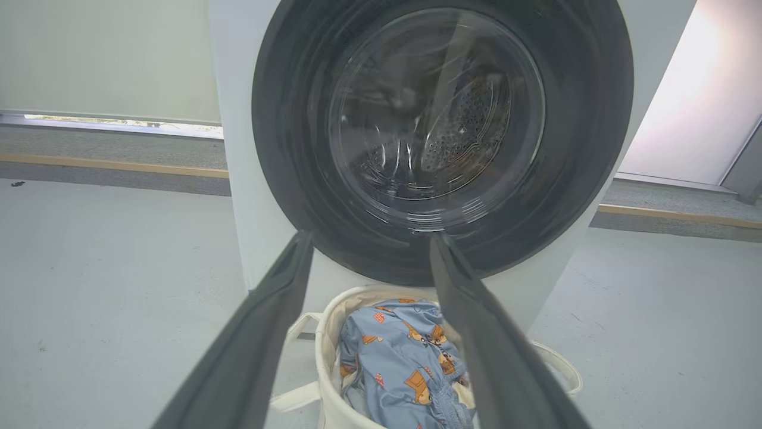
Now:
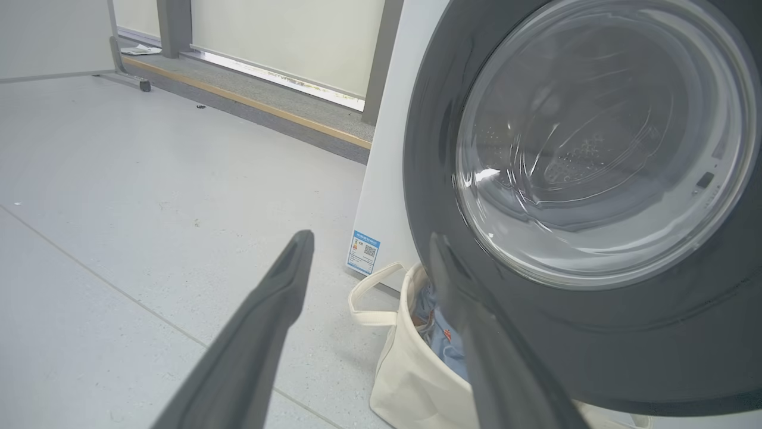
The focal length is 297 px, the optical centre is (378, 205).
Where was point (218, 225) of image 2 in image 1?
[70, 338]
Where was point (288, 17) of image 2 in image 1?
[104, 51]
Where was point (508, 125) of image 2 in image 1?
[377, 128]
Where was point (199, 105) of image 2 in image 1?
[14, 182]
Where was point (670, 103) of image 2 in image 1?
[514, 79]
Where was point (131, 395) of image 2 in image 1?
out of view
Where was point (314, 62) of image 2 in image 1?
[154, 96]
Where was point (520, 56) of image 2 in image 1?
[362, 59]
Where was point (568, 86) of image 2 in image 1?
[419, 81]
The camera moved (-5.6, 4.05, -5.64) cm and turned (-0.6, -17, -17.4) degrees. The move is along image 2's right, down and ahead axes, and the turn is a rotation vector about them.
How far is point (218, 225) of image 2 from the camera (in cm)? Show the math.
In image 1: (70, 338)
Lens distortion: too large to triangulate
Depth ≈ 81.1 cm
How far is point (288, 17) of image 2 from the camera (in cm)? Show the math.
In image 1: (104, 51)
Lens distortion: too large to triangulate
Depth ≈ 145.6 cm
